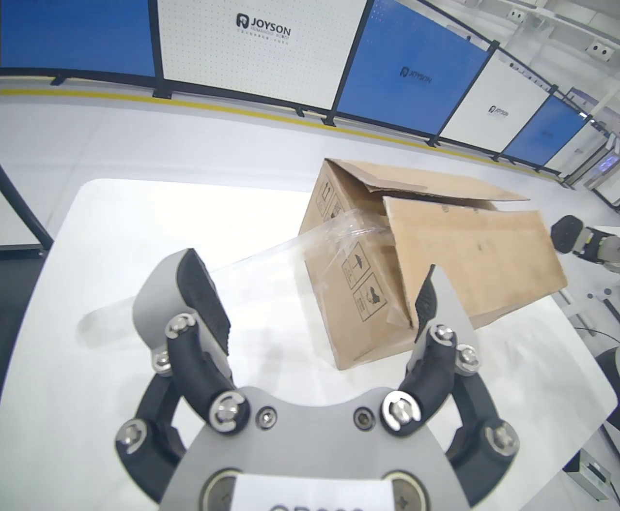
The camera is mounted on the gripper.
Let me check the distance from the surface at (399, 64) to the surface at (283, 372).
Options: 532.8cm | 145.2cm | 1020.6cm | 278.2cm
278.2cm

How far apart are the surface at (301, 401) and the surface at (287, 280) in real space, point to point?
Options: 55.7cm | 30.6cm | 16.8cm | 101.3cm
16.8cm

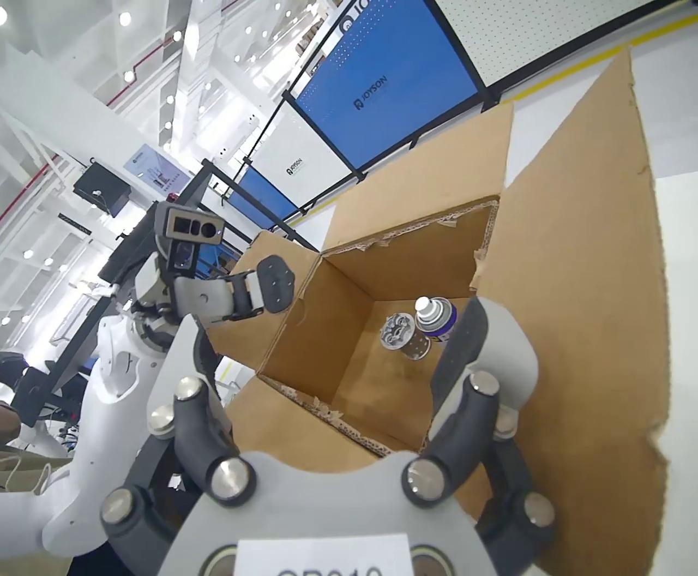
Let me check the distance from the spray can at (434, 318) to the metal disc at (402, 332).
Options: 17.3cm | 9.1cm | 32.8cm | 62.1cm
9.1cm

How far apart are the surface at (473, 55) and the surface at (374, 155) in real space, point to point?
Options: 127.8cm | 86.3cm
127.8cm

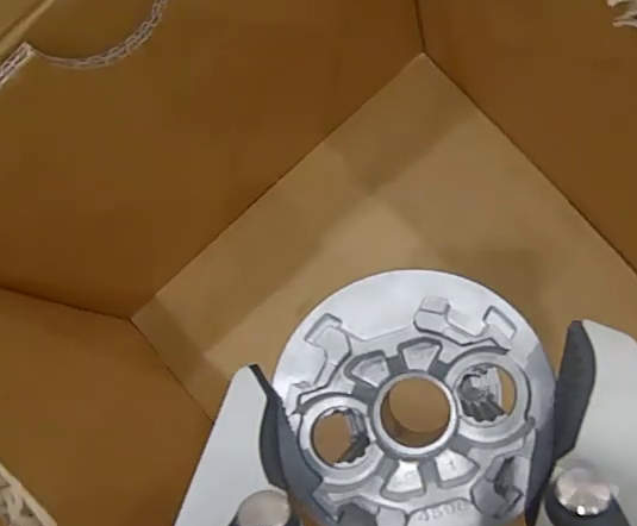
Let me check the distance from the surface at (62, 368) to the round grey toothed metal disc at (412, 439).
Options: 11.8cm | 19.0cm
19.0cm

How far apart are the surface at (475, 85) and the surface at (634, 449) in real space, point to point?
Options: 38.8cm | 60.9cm | 15.7cm | 24.7cm
24.7cm

